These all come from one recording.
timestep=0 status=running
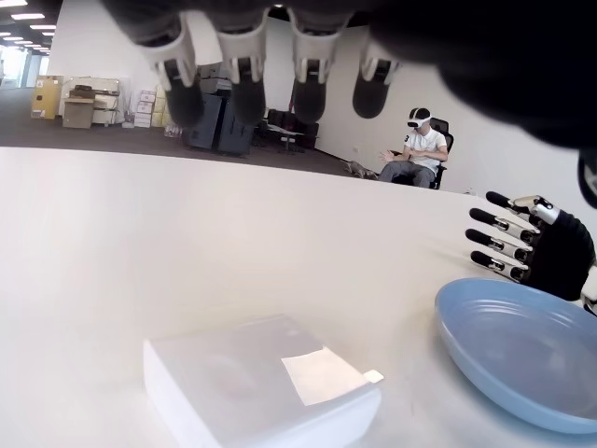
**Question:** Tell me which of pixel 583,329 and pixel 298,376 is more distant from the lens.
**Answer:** pixel 583,329

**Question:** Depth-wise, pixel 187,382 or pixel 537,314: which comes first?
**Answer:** pixel 187,382

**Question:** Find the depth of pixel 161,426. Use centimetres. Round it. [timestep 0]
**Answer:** 12

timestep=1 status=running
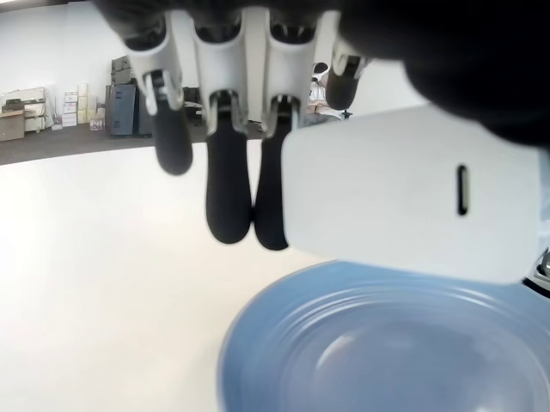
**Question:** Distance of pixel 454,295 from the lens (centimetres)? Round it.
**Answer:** 17

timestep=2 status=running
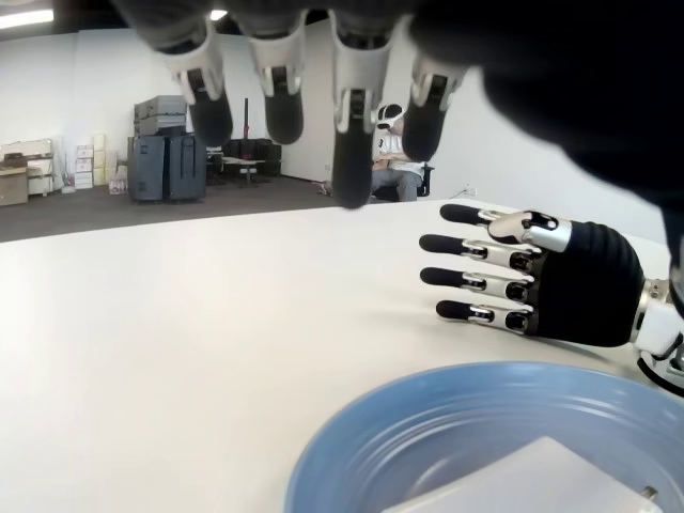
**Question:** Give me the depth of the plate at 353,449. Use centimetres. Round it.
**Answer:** 14

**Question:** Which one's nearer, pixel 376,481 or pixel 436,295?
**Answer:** pixel 376,481

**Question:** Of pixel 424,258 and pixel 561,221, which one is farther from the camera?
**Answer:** pixel 424,258

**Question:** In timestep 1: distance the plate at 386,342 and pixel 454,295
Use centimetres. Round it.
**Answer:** 5

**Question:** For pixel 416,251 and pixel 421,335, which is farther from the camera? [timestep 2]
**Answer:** pixel 416,251

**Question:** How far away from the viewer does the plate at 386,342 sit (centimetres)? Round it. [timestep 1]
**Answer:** 14

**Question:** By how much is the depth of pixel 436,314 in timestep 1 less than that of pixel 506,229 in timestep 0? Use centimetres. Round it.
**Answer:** 18

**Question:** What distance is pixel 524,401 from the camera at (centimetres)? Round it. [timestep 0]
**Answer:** 12

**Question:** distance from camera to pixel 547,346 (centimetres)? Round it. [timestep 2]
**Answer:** 24

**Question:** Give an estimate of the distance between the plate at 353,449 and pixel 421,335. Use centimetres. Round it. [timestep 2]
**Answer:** 13

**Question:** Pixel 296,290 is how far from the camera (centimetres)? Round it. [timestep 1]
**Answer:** 15

